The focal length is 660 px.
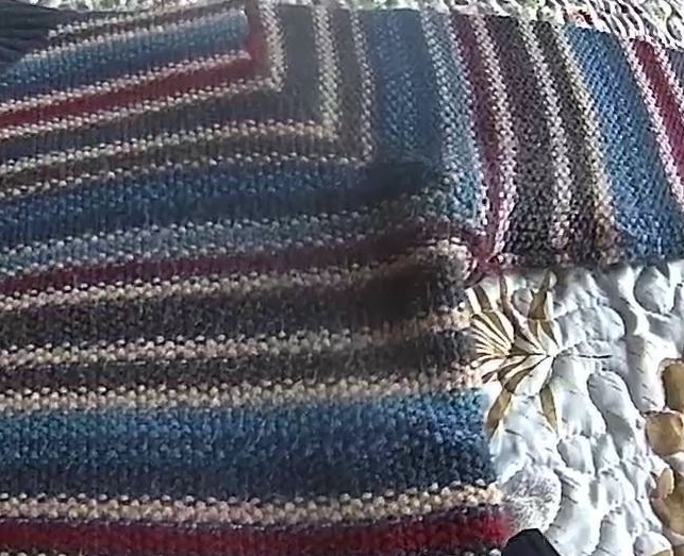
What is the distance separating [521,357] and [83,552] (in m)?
0.167

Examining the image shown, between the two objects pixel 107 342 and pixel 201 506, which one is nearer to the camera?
pixel 201 506

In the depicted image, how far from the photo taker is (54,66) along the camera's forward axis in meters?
0.301

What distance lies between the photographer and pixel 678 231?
251 millimetres

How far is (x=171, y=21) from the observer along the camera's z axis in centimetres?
31.7

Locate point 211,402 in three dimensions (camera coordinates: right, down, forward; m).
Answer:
(-0.043, 0.041, 0.209)

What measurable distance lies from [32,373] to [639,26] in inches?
15.24

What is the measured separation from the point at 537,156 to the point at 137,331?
0.176 metres

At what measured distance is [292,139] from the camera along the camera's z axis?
26.7 cm

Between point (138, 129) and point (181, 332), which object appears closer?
point (181, 332)

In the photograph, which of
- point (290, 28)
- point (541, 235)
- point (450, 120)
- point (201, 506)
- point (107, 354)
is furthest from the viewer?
point (290, 28)

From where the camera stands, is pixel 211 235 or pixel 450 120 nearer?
pixel 211 235

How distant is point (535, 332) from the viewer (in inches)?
9.52

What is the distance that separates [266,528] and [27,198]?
0.172 metres

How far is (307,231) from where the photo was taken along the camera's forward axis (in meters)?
0.242

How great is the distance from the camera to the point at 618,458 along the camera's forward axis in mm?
213

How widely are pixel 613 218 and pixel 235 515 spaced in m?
0.183

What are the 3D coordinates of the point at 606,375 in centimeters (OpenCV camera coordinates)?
(10.1, 3.4, 23.1)

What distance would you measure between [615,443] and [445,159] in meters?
0.124

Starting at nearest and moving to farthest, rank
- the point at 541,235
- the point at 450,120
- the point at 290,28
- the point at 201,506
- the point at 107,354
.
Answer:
the point at 201,506 → the point at 107,354 → the point at 541,235 → the point at 450,120 → the point at 290,28

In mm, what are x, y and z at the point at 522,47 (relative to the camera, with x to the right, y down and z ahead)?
(97, -121, 318)

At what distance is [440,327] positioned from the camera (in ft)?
0.706

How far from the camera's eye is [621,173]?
0.877 ft
